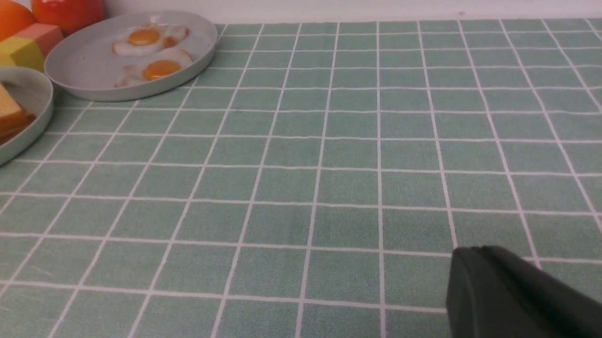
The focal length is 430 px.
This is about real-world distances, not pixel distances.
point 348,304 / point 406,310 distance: 0.034 metres
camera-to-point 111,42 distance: 0.526 metres
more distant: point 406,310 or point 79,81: point 79,81
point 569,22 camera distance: 0.498 metres
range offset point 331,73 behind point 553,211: 0.154 metres
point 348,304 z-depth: 0.255 metres
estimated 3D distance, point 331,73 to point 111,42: 0.283 metres
